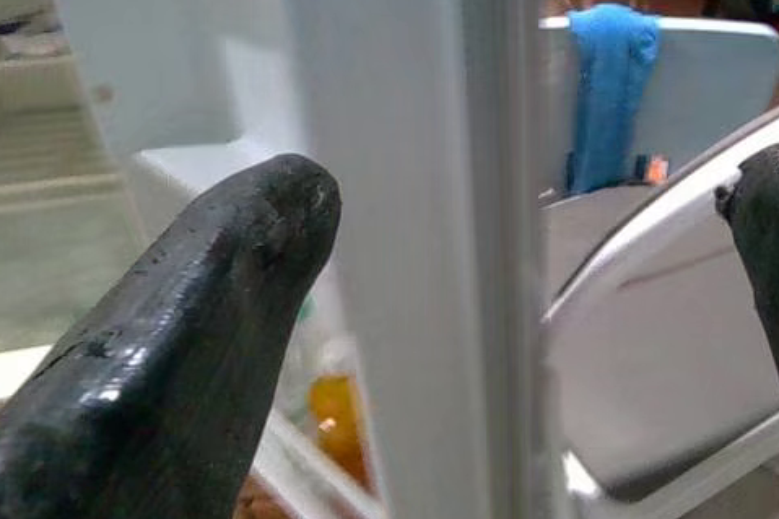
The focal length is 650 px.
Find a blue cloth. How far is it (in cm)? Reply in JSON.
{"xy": [618, 39], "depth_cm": 81.1}
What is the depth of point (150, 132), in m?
0.58
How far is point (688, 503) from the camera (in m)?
0.52
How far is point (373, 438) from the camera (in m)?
0.40
